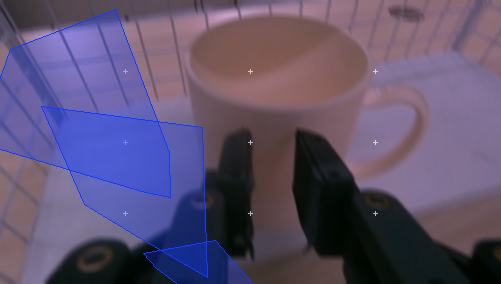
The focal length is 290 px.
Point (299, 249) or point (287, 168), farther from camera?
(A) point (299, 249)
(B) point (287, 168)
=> (A) point (299, 249)
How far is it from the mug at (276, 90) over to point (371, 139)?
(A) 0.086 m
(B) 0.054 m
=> (A) 0.086 m
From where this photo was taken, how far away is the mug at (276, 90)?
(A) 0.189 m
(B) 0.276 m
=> (A) 0.189 m
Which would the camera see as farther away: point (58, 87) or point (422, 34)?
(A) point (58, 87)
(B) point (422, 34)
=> (B) point (422, 34)
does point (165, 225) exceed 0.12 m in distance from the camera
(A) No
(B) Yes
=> (B) Yes
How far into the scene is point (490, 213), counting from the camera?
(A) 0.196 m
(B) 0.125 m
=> (A) 0.196 m
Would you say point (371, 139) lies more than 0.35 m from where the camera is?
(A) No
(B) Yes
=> (A) No
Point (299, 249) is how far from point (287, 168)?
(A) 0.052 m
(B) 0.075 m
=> (B) 0.075 m
